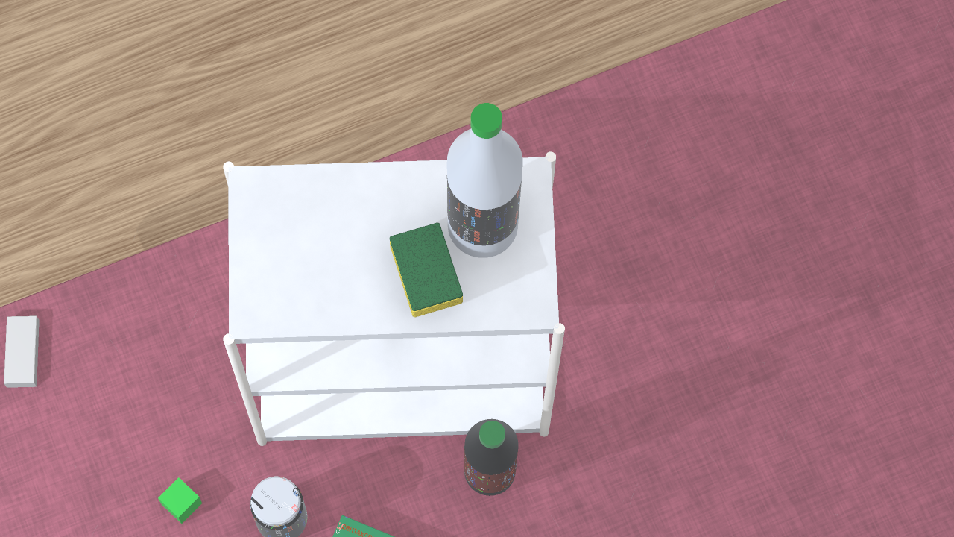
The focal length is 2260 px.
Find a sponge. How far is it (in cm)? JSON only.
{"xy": [425, 269], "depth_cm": 238.8}
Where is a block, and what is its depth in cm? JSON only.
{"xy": [21, 351], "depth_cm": 282.0}
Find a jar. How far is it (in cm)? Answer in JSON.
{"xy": [278, 508], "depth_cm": 267.4}
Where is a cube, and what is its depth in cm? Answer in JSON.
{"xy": [179, 500], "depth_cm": 274.5}
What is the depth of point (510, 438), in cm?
265.8
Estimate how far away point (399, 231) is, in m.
2.432
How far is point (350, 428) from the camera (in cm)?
279.4
